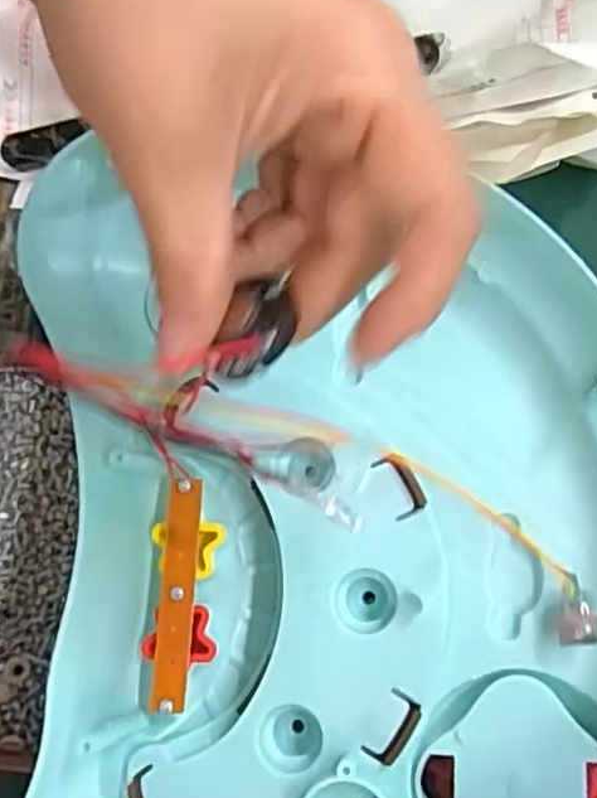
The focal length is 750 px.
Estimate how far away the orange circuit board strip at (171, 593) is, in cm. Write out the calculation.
Edges: (187, 477), (165, 713)
Actual size: about 8.4 cm
Size in the image = sqrt((187 - 165)^2 + (713 - 477)^2) = 237 px
Distance = focal length * actual size / size in the image = 750 * 8.4 / 237 = 26.6 cm
